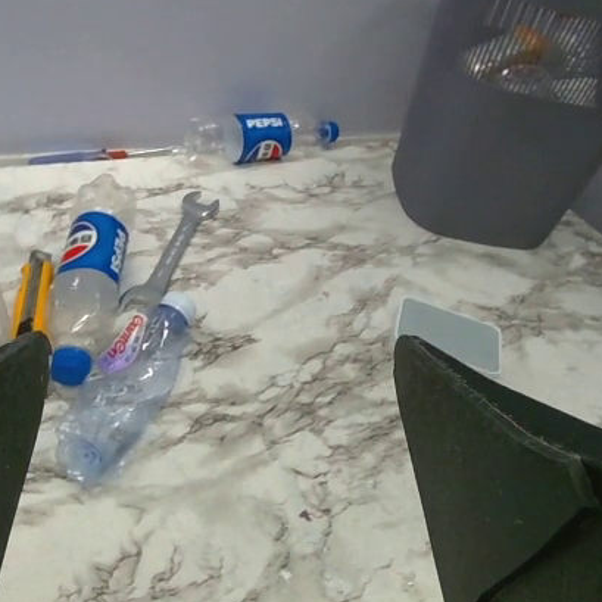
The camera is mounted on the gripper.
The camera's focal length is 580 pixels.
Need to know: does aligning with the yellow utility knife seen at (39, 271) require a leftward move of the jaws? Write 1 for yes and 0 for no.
1
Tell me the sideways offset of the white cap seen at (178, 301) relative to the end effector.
From here, 5.3 cm left.
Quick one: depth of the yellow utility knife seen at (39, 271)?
It's roughly 54.0 cm from the lens.
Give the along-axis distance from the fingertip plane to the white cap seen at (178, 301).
Roughly 22.6 cm ahead of the tips.
